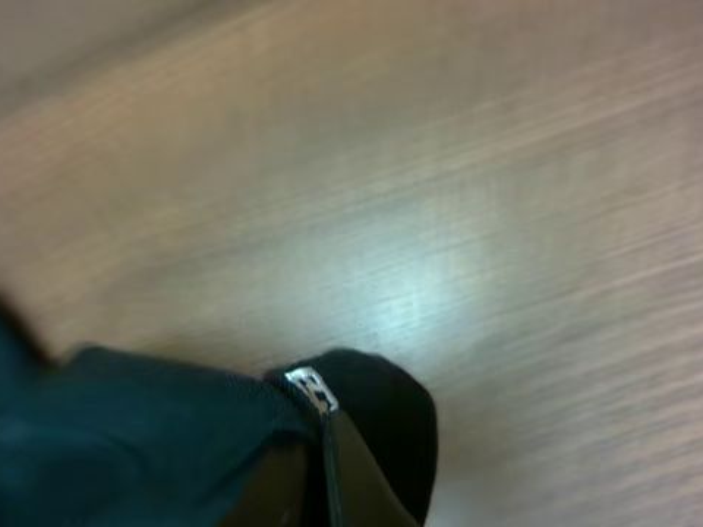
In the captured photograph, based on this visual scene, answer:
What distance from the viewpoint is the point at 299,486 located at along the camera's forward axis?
0.064m

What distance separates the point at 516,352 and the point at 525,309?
2.2 cm

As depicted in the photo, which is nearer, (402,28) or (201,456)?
(201,456)

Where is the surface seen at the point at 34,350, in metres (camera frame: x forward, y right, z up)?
(0.283, -0.200, -0.055)

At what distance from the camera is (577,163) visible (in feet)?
0.857

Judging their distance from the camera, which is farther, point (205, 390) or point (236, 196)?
point (236, 196)

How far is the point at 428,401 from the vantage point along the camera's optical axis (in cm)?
24.5

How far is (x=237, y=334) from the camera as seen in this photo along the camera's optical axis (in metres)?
0.267

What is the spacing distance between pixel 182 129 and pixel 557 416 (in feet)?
0.893

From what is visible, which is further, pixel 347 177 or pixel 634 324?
pixel 347 177

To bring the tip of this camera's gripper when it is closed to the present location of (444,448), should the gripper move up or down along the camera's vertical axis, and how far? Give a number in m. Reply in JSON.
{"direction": "down", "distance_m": 0.057}

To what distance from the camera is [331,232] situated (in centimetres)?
27.2

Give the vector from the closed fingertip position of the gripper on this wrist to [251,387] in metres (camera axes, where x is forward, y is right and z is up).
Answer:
(0.160, -0.047, -0.033)

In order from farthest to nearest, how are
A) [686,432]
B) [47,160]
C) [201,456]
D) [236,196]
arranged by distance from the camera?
[47,160] > [236,196] > [201,456] > [686,432]

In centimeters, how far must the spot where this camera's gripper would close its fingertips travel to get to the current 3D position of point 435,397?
16.2

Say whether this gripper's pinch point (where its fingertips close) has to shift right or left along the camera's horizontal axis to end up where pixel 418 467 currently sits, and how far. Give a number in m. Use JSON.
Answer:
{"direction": "right", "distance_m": 0.040}

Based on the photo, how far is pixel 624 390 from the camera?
0.234 m

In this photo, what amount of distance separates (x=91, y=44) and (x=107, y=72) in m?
0.021

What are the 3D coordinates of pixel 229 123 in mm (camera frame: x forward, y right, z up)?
(298, -78, 89)

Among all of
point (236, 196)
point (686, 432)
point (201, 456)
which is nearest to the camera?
point (686, 432)

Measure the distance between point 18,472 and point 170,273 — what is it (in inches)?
5.80

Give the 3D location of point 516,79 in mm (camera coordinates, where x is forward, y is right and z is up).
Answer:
(276, 93, 104)

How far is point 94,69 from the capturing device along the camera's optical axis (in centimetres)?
32.2

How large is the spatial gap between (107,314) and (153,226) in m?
0.061

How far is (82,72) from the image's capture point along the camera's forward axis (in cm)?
32.1

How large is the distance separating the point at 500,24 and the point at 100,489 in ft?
1.164

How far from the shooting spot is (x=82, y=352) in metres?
0.276
